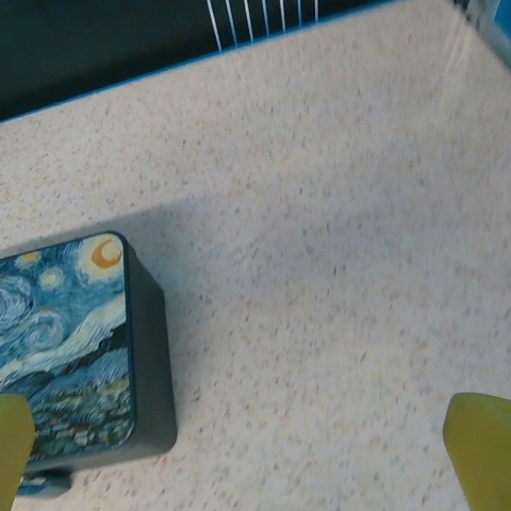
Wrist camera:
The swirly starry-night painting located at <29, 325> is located 19 cm from the end effector's fingertips.
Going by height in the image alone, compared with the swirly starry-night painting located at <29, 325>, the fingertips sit lower.
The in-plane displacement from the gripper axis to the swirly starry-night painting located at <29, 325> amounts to 12 cm left and 7 cm down.
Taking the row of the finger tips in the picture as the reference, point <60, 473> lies below it.
